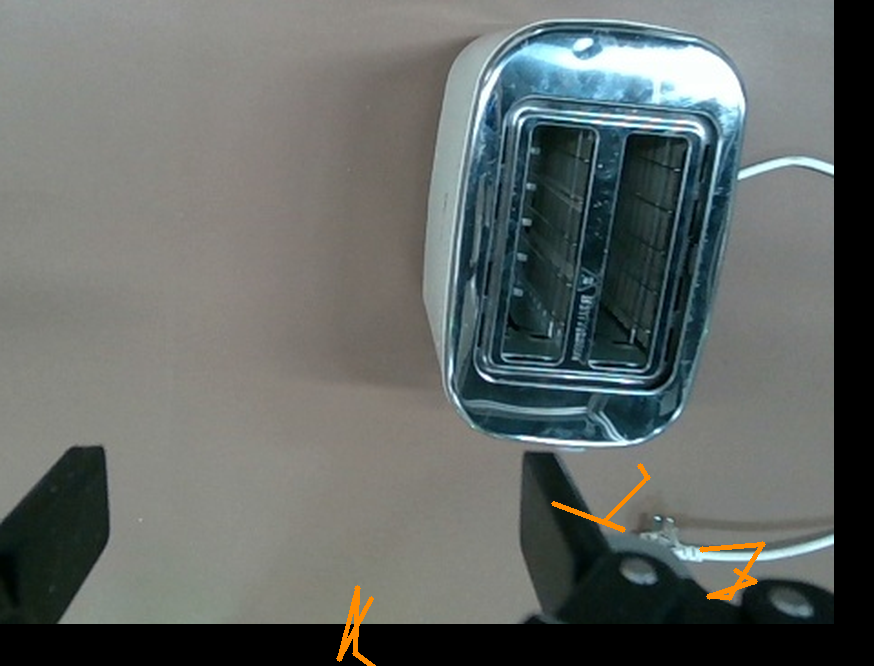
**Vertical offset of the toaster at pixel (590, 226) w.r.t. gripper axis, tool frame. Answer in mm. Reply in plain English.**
Offset is 25 mm up.

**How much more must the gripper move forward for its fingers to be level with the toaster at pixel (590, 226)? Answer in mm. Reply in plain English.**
228 mm forward.

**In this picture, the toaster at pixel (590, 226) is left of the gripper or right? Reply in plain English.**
The toaster at pixel (590, 226)? right.

